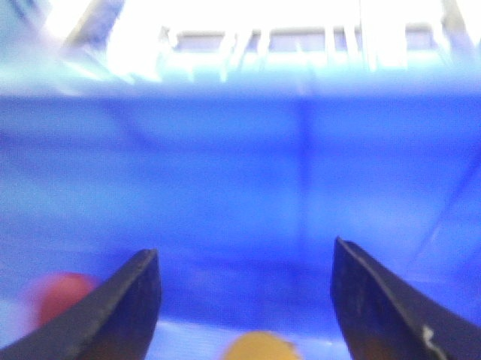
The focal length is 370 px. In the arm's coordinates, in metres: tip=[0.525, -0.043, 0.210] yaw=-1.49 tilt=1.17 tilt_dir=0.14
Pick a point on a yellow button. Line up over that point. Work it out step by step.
Yellow button: pixel (259, 347)
Where the gripper would land: (267, 352)
Gap right in the image ≈ -0.003 m
Gap up in the image ≈ 0.002 m
Image right, in the arm's axes = (cos(yaw), sin(yaw)) = (cos(-1.49), sin(-1.49)) = (0.081, -0.997)
Image up, in the arm's axes = (-sin(yaw), cos(yaw)) = (0.997, 0.081)
Move = gap right * image right + gap up * image up = -0.003 * (0.081, -0.997) + 0.002 * (0.997, 0.081) = (0.002, 0.003) m
Target = tip + move = (0.525, -0.043) + (0.002, 0.003) = (0.527, -0.040) m
Length of the move = sqrt(0.002^2 + 0.003^2) = 0.004 m
Lined up already (within 0.02 m)? 0.004 < 0.02, so yes
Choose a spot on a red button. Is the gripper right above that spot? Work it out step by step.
Red button: pixel (56, 296)
Where the gripper would land: (267, 352)
Gap right in the image ≈ -0.106 m
Gap up in the image ≈ 0.035 m
Image right, in the arm's axes = (cos(yaw), sin(yaw)) = (cos(-1.49), sin(-1.49)) = (0.081, -0.997)
Image up, in the arm's axes = (-sin(yaw), cos(yaw)) = (0.997, 0.081)
Move = gap right * image right + gap up * image up = -0.106 * (0.081, -0.997) + 0.035 * (0.997, 0.081) = (0.026, 0.109) m
Target = tip + move = (0.525, -0.043) + (0.026, 0.109) = (0.551, 0.066) m
Length of the move = sqrt(0.026^2 + 0.109^2) = 0.112 m
Lined up (within 0.02 m)? 0.112 >= 0.02, so no
